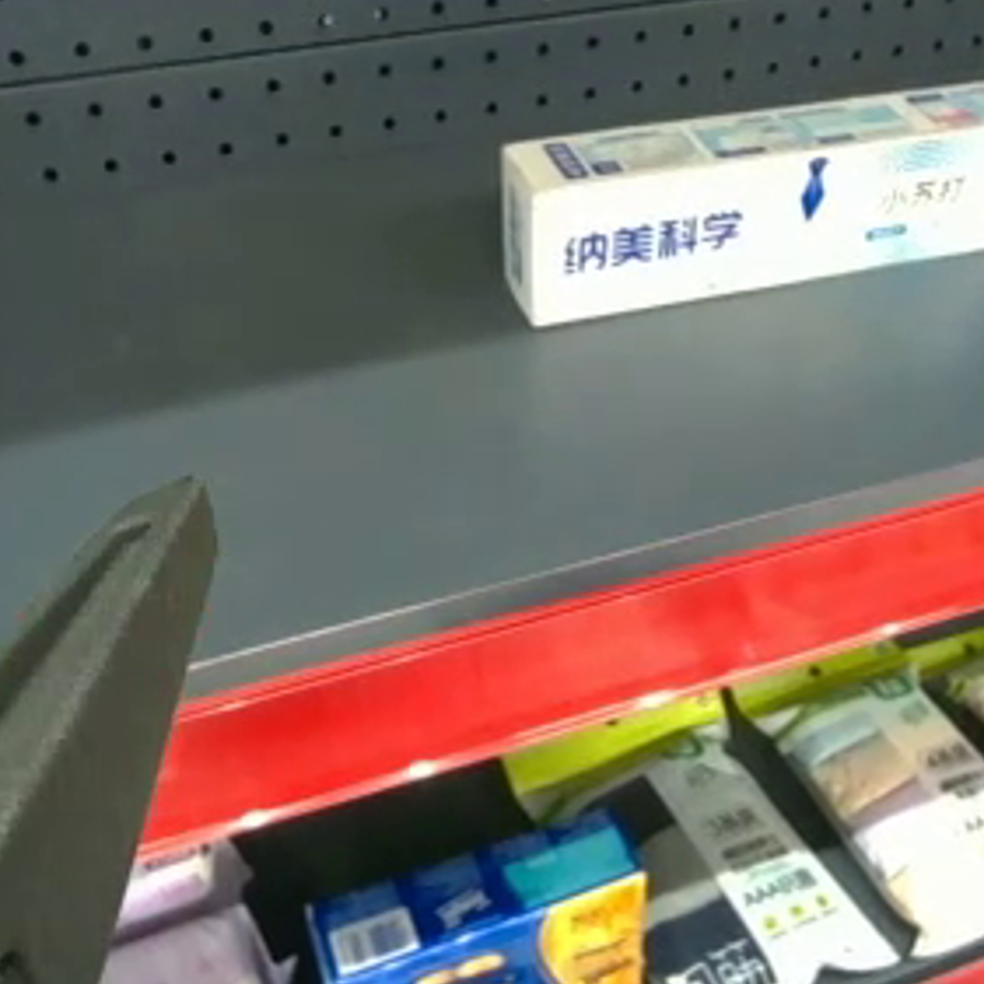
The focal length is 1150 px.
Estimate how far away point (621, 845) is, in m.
0.588
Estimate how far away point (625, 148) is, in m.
0.419
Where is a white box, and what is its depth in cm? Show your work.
Pixel: (789, 201)
Edge pixels: (774, 111), (800, 281)
Size in the image = √((800 - 774)² + (281 - 111)²) = 172 px
Actual size ≈ 6.5 cm
Depth = focal length · actual size / size in the image = 1150 · 6.5 / 172 = 43.5 cm
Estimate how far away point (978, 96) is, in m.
0.461
